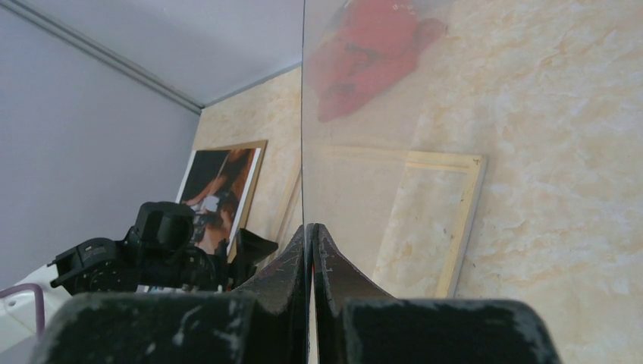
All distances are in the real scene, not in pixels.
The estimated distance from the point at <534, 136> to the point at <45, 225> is 94.0 cm.
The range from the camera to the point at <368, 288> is 7.9 cm.
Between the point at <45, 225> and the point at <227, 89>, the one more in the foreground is the point at <45, 225>.
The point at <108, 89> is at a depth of 84.8 cm.
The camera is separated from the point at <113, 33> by 78.2 cm.
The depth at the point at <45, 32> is 75.5 cm.
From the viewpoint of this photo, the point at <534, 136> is 40.7 cm away.
